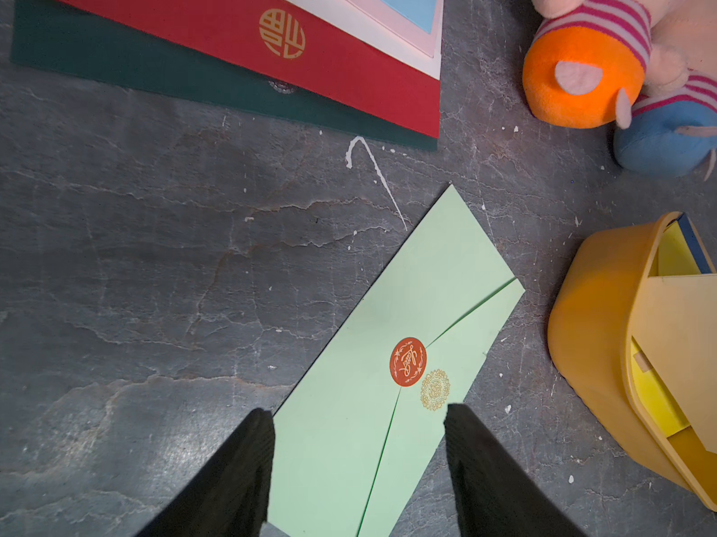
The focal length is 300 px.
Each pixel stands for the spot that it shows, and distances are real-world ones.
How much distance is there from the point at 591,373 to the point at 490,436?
0.717ft

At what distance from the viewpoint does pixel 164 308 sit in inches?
5.69

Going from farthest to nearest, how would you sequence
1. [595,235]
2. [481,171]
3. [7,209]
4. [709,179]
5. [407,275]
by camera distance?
[709,179]
[595,235]
[481,171]
[407,275]
[7,209]

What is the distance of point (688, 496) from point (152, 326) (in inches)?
24.00

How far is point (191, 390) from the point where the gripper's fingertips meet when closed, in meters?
0.098

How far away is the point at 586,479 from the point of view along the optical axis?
0.289m

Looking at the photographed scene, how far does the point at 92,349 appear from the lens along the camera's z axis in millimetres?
133

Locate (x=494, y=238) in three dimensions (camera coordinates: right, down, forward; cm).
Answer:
(10.9, -2.3, 24.1)

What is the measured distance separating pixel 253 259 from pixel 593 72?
257mm

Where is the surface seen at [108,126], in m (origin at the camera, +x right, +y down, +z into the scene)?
(-0.114, -0.061, 0.135)

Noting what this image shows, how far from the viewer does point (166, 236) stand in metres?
0.145

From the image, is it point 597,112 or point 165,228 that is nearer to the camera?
point 165,228

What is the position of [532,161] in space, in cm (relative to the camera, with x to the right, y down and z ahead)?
(15.4, -8.9, 26.3)

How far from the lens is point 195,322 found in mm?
150

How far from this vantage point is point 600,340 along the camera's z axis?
222 millimetres

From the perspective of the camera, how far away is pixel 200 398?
15.1cm

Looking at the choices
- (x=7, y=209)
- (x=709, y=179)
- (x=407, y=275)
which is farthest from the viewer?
(x=709, y=179)

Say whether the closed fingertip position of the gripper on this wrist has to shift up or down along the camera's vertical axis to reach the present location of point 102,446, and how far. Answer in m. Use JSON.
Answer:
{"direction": "down", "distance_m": 0.026}

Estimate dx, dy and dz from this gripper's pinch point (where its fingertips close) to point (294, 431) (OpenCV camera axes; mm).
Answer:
(-36, 38, 73)

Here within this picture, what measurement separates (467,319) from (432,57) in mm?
179

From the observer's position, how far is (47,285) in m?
0.127

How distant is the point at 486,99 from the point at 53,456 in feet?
1.072

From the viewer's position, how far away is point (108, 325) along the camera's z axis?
0.135m

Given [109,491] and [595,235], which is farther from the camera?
[595,235]

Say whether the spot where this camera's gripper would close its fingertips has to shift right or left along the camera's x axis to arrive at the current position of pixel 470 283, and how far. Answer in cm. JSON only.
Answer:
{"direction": "right", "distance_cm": 8.5}

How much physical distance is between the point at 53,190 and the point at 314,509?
0.197 m

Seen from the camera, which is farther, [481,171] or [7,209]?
[481,171]
